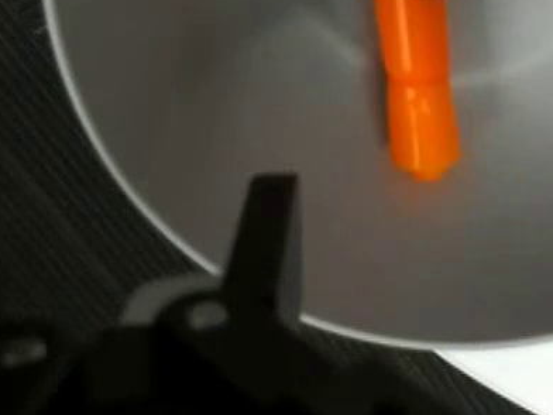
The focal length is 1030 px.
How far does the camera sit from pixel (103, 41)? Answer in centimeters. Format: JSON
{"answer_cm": 21.5}
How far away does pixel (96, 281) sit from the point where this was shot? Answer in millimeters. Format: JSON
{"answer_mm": 1224}
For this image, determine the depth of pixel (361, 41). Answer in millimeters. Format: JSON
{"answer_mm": 257}
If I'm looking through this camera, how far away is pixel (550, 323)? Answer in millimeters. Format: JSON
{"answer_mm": 226}
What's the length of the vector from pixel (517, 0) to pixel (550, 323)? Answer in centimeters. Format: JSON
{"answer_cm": 8.2}
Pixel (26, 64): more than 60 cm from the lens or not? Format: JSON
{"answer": true}
